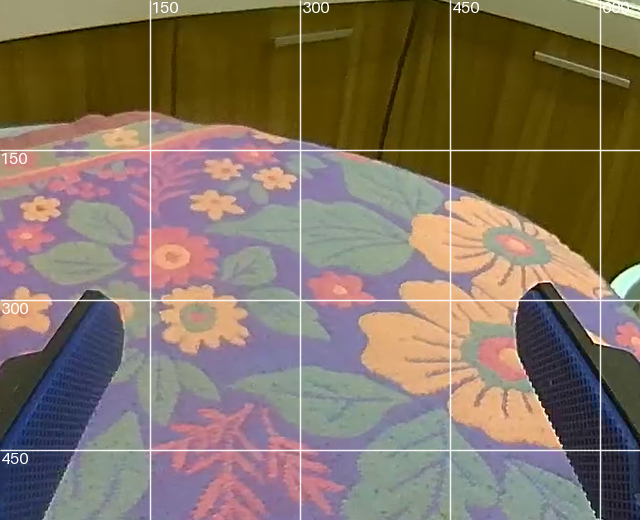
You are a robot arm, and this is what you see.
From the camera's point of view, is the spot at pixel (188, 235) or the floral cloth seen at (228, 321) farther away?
The spot at pixel (188, 235), it's more distant.
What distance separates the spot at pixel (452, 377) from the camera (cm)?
23.7cm from the camera.
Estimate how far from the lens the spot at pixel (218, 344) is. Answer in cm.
Maybe 24.2cm.
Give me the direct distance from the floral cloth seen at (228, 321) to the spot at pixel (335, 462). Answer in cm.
Roughly 8.5cm in a straight line.
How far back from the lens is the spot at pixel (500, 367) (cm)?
The spot at pixel (500, 367) sits about 24.2cm away.
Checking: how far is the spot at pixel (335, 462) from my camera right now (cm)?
That's 19.9cm.
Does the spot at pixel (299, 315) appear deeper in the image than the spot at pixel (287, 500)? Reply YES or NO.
YES
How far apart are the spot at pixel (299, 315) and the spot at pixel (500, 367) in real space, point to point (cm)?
Roughly 9.3cm in a straight line.
